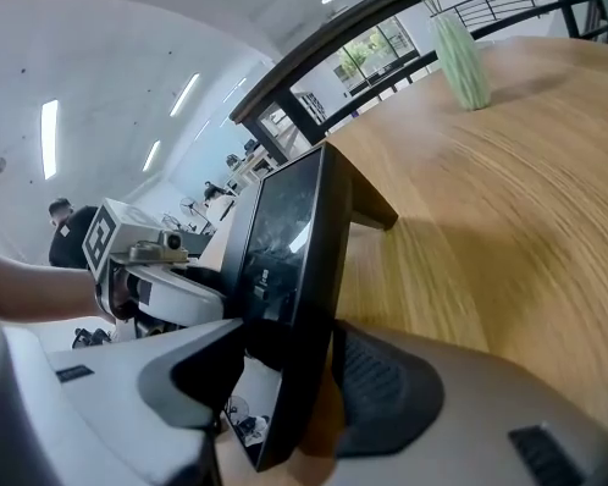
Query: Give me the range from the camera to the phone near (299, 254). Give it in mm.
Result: Approximately 94 mm.
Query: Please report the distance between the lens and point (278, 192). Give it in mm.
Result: Approximately 114 mm.
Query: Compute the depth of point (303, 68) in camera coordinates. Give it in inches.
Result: Approximately 16 in.
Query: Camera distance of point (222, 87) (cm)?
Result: Approximately 325 cm.
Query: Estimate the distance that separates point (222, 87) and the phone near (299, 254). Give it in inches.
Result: Approximately 205 in.
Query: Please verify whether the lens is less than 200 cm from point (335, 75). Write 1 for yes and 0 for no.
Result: 0
